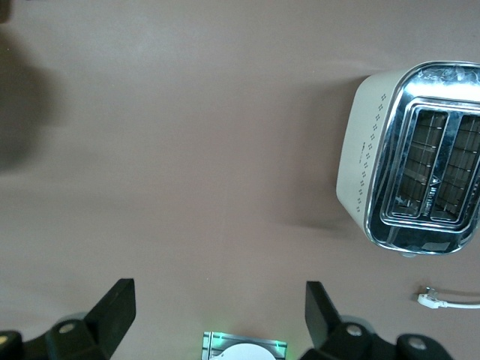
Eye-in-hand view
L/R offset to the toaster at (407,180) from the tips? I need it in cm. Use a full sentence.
Taken left-right from the claw, the toaster at (407,180) is located 24.4 cm right.
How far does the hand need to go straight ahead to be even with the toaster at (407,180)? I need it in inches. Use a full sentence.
Looking down the gripper's axis, the fingertips are behind the toaster at (407,180) by 9.5 in.
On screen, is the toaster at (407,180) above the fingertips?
Yes.
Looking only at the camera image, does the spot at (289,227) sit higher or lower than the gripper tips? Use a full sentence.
In the camera image, the spot at (289,227) appears higher than the gripper tips.
